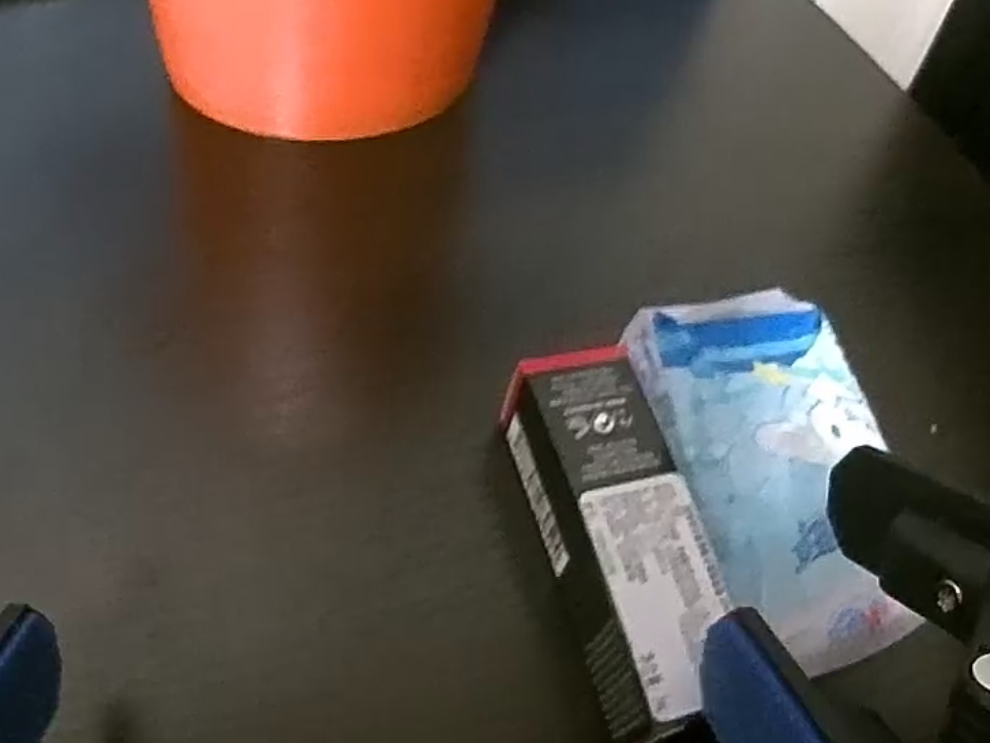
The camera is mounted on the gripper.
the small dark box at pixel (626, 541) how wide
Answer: 27 millimetres
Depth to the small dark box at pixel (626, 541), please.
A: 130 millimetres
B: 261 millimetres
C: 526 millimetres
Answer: A
